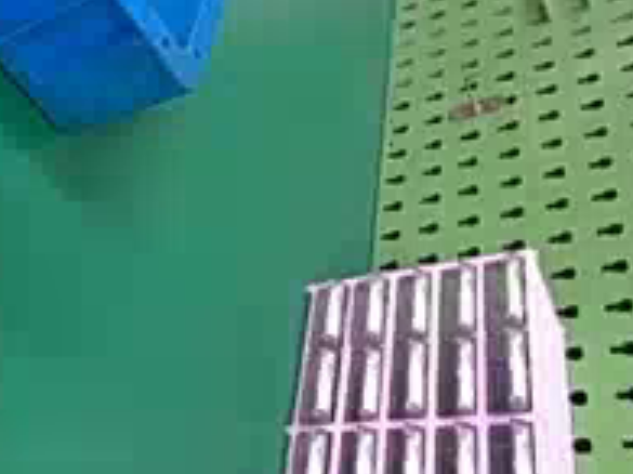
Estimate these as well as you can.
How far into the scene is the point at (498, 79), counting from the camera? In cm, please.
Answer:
106.1
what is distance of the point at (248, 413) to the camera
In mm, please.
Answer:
595
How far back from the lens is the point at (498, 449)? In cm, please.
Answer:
56.7
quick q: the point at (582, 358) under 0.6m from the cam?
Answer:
no
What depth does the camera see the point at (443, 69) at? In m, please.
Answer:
1.125
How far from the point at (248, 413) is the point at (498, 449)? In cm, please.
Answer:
20.2
